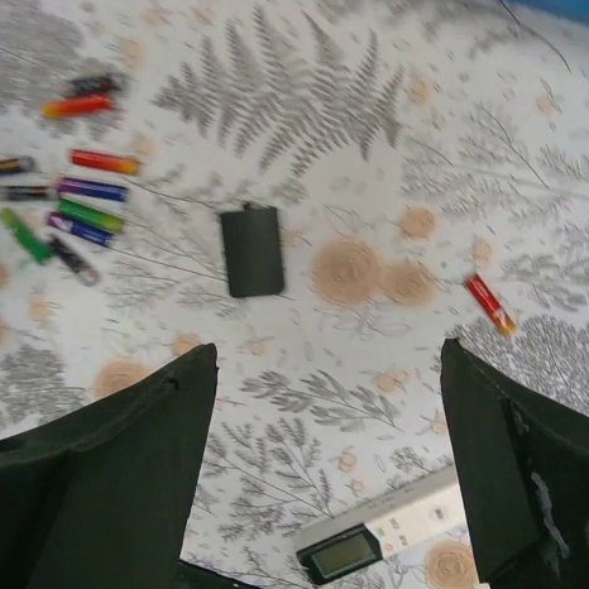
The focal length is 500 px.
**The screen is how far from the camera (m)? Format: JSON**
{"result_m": 0.321}

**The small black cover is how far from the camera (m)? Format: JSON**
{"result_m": 0.319}

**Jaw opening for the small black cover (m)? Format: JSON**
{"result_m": 0.038}

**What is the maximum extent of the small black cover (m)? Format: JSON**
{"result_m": 0.061}

